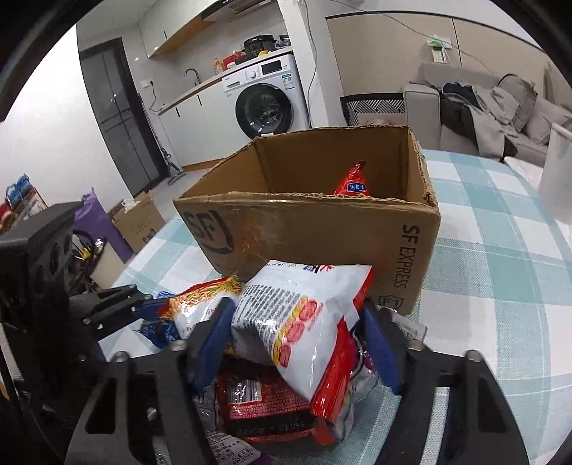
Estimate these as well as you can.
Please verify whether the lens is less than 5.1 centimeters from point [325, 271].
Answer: no
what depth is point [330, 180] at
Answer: approx. 26.0 centimeters
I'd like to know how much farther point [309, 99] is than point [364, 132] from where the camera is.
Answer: approx. 101.9 centimeters
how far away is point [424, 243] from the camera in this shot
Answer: approx. 9.9 centimeters
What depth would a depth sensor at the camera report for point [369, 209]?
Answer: approx. 9.9 centimeters
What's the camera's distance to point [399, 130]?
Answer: approx. 18.2 centimeters
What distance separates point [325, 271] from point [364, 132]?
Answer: approx. 17.0 centimeters
